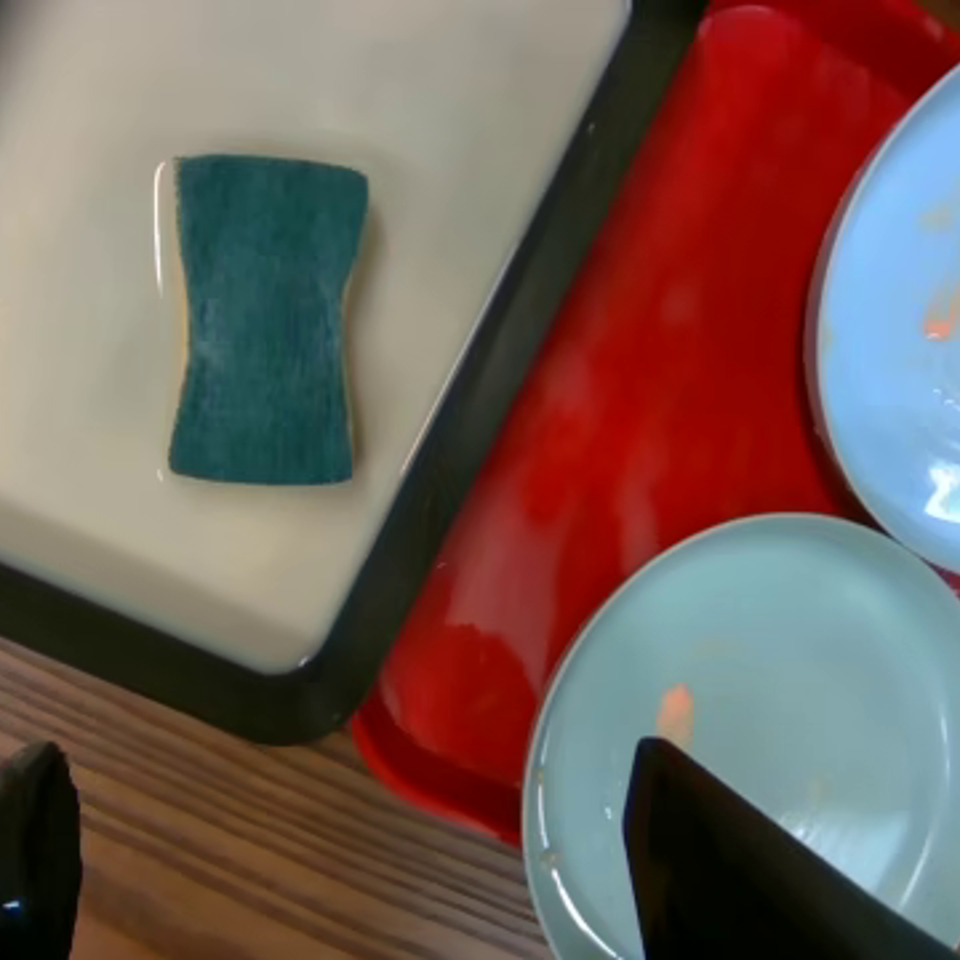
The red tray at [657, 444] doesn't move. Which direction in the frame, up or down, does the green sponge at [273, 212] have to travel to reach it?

down

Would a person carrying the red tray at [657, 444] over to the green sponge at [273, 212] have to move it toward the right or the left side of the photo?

left

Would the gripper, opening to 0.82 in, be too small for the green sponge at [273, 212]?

yes

